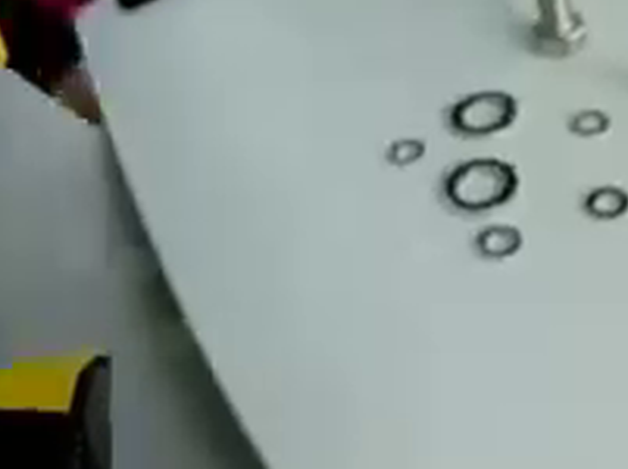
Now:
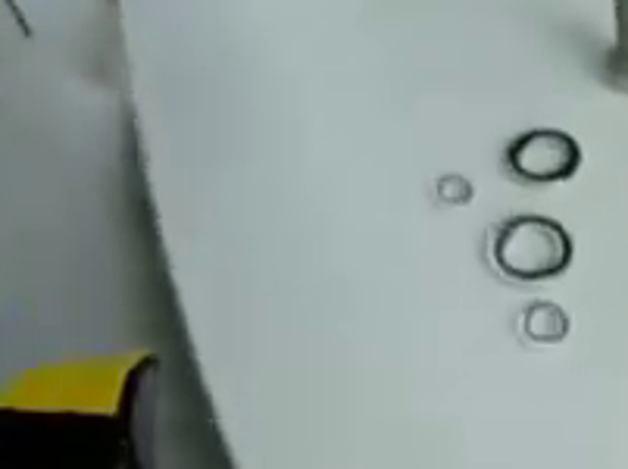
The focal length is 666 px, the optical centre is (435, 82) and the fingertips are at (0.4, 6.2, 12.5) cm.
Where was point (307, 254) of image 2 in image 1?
[281, 219]
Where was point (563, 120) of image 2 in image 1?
[499, 82]
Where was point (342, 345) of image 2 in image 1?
[319, 286]
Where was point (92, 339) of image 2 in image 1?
[80, 329]
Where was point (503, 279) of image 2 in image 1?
[456, 212]
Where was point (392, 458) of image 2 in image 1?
[374, 371]
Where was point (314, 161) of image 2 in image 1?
[279, 144]
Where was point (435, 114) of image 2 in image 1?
[381, 90]
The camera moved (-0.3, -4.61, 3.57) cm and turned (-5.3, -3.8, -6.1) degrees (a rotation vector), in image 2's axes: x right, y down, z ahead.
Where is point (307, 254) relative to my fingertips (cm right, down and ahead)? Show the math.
In image 1: (281, 219)
Lens distortion: small
Corrected for the turn = (281, 219) rotated by (5.3, 3.8, 6.1) degrees = (319, 140)
Shift in y = 140 - 254 = -114 px
Pixels from centre = 140 - 82 = 58 px
Depth = (focal length · move down - pixels from centre · move ahead) / shift = (666 · (-4.61) - 58 · 3.57) / (-114) = (-3070.26 - 207.06) / (-114) = -3277.32 / (-114) = 28.7 cm
Right of the camera ≈ -5.7 cm
Down from the camera ≈ 7.7 cm
From the fingertips = (right, down, depth) - fingertips = (-5.7, 7.7, 28.7) - (0.4, 6.2, 12.5) = (-6.1, 1.5, 16.2) cm
Between the fingers? no
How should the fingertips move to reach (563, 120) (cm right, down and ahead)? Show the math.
In image 1: (499, 82)
Lens distortion: small
Corrected for the turn = (499, 82) rotated by (5.3, 3.8, 6.1) degrees = (547, 29)
Shift in y = 29 - 120 = -91 px
Pixels from centre = 29 - 82 = -53 px
Depth = (focal length · move down - pixels from centre · move ahead) / shift = (666 · (-4.61) - (-53) · 3.57) / (-91) = (-3070.26 - (-189.21)) / (-91) = -2881.05 / (-91) = 31.7 cm
Right of the camera = (x - centre x) · depth / focal length = (563 - 435) · 31.7 / 666 = 6.1 cm
Down from the camera = (y - centre y) · depth / focal length = (120 - 82) · 31.7 / 666 = 1.8 cm
From the fingertips = (right, down, depth) - fingertips = (6.1, 1.8, 31.7) - (0.4, 6.2, 12.5) = (5.7, -4.4, 19.2) cm
Between the fingers? no
